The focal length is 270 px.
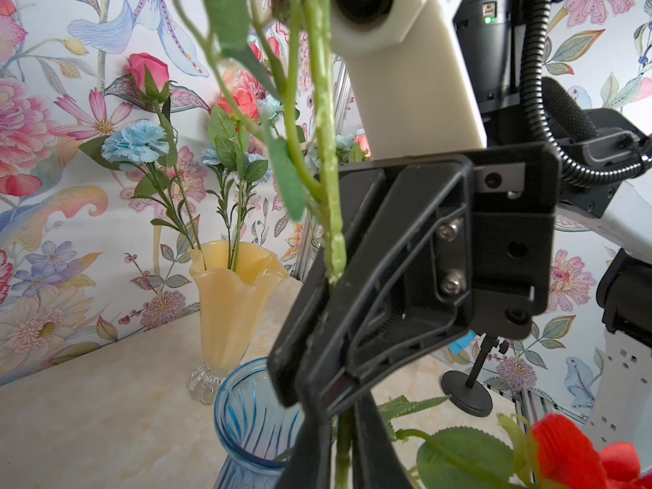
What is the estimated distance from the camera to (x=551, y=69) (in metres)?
0.588

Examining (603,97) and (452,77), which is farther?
(603,97)

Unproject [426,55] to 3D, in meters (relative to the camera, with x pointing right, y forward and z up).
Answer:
(0.033, 0.086, 0.057)

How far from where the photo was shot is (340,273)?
0.231ft

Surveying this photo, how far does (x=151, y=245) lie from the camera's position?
52.6 centimetres

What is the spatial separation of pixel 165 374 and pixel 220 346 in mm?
139

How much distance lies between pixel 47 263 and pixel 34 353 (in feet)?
0.442

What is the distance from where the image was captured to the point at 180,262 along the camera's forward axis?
58.9 centimetres

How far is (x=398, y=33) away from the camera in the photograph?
7.7 centimetres

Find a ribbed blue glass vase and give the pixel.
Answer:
[243,406]

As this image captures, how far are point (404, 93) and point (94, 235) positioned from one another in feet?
1.706

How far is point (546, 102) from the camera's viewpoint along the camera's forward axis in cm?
15.4

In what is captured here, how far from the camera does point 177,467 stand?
369 millimetres

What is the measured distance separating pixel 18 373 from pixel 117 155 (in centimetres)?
35.3

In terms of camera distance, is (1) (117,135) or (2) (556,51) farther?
(2) (556,51)

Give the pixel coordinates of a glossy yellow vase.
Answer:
[230, 304]

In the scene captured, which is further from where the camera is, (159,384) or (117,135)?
(159,384)

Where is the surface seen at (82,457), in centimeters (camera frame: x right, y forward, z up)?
(-29.4, 35.7, -24.1)

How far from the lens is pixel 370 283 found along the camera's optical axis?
0.066 m
